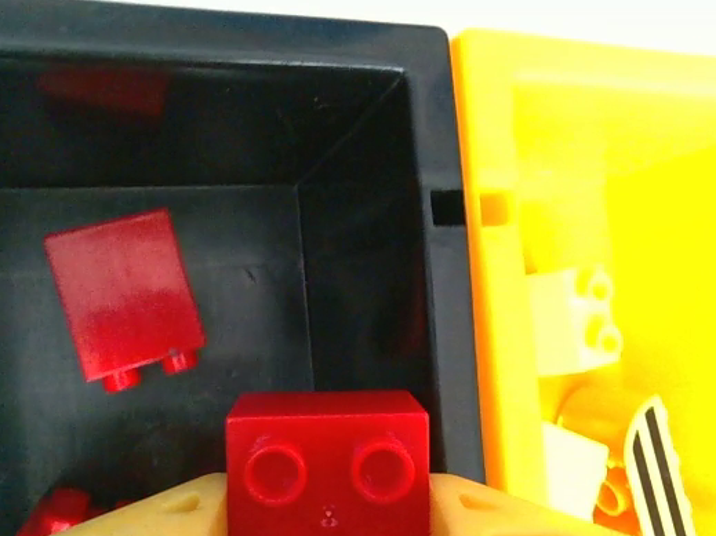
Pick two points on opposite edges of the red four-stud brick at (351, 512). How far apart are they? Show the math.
Real span ≈ 3.0 cm
Edges: (228, 515), (429, 511)
Span in pixels = √((429 − 228)² + (515 − 511)²) = 201 px
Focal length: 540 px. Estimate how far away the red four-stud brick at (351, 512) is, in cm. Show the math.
Depth = focal length × real span / span in pixels = 540 × 3.0 / 201 = 8.1 cm
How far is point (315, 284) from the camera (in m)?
0.161
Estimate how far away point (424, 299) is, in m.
0.101
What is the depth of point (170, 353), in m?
0.142
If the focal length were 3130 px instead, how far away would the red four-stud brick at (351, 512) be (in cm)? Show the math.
Depth = focal length × real span / span in pixels = 3130 × 3.0 / 201 = 46.7 cm
